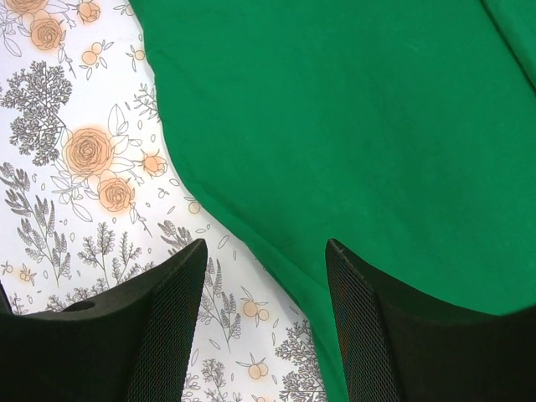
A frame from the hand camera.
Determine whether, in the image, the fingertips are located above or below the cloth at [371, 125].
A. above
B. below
B
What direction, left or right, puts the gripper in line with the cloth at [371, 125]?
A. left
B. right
B
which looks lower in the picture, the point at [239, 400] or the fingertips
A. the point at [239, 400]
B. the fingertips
A
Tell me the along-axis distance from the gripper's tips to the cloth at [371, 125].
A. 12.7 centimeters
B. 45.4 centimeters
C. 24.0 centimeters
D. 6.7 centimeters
A
